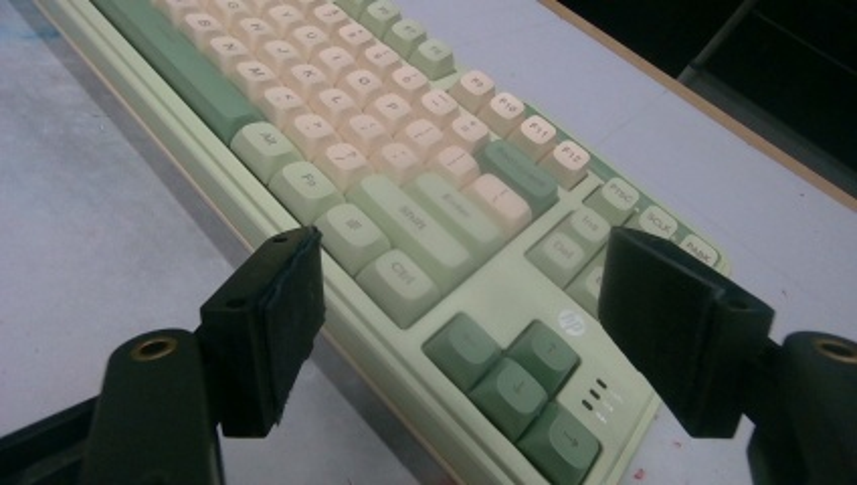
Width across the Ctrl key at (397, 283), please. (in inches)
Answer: 1
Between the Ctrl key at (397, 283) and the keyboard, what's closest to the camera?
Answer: Ctrl key
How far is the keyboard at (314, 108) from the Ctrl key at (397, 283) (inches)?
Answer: 3
